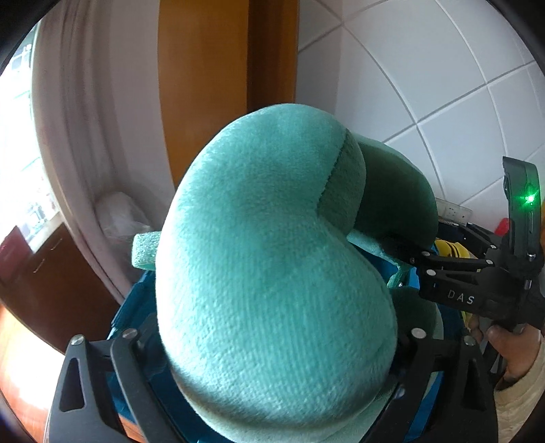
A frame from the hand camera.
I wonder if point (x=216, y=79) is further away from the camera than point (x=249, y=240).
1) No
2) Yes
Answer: 2)
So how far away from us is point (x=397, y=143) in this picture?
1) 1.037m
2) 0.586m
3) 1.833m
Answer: 2)
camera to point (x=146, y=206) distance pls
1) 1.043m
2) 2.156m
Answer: 1)
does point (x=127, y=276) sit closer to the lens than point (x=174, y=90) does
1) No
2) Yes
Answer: 1)
